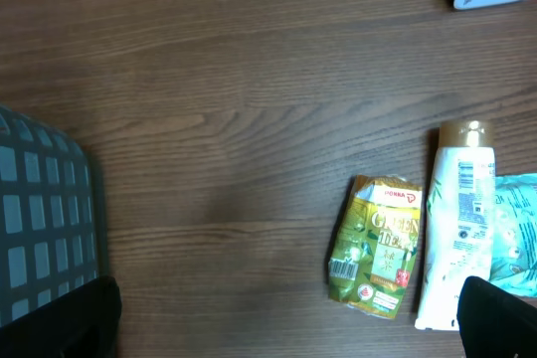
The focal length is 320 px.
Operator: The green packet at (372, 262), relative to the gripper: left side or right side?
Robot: Right.
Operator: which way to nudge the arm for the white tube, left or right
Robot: Right.
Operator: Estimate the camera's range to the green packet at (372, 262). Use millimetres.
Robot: Approx. 310 millimeters.
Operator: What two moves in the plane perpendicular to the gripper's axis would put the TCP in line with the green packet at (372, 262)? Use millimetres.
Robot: Right by 86 millimeters, down by 135 millimeters.
